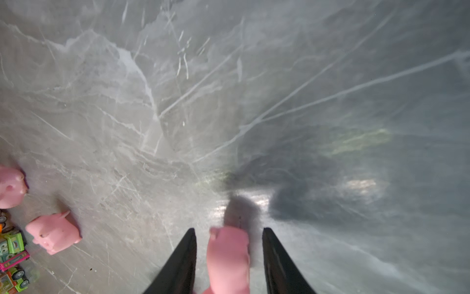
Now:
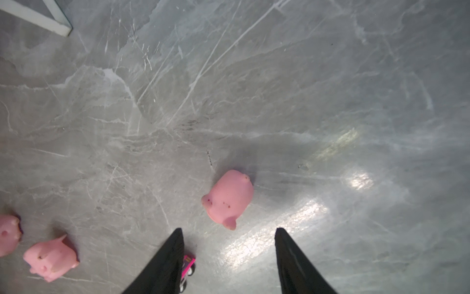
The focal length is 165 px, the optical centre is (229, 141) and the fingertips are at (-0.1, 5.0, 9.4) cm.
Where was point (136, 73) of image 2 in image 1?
[165, 74]
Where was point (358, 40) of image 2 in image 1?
out of view
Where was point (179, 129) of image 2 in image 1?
[209, 175]
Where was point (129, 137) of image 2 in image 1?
[143, 153]
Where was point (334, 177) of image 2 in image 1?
out of view
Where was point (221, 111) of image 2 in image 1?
[276, 182]
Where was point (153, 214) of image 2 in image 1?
[160, 240]
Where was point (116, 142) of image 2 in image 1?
[127, 151]
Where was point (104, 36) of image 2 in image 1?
out of view
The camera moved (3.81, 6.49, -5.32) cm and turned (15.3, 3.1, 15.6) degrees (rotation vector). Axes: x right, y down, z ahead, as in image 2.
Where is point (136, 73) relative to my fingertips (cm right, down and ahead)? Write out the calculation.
Same point in image 1: (165, 74)
Lens distortion: small
With the camera's turn undone = (165, 74) rotated by (-15.3, -3.1, -15.6) degrees = (149, 140)
Shift in y = 140 - 73 = 67 px
Pixels from centre = 140 - 141 = -1 px
Depth = (focal length · move down - pixels from centre · move ahead) / shift = (165 · 6.49 - (-1) · (-5.32)) / 67 = (1070.85 - 5.32) / 67 = 1065.53 / 67 = 15.9 cm
Right of the camera ≈ -8.9 cm
Down from the camera ≈ -6.1 cm
Offset = (right, down, depth) - fingertips = (-8.9, -6.1, 15.9) - (-0.1, 5.0, 9.4) = (-8.8, -11.1, 6.5) cm
Would closing now pinch that exact spot? no
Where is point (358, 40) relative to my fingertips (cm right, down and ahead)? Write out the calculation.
Same point in image 1: out of view, so can't triangulate
Estimated depth ≈ 11.7 cm
Right of the camera ≈ 9.2 cm
Down from the camera ≈ -6.7 cm
Offset = (right, down, depth) - fingertips = (9.2, -6.7, 11.7) - (-0.1, 5.0, 9.4) = (9.3, -11.7, 2.3) cm
Would closing now pinch that exact spot? no
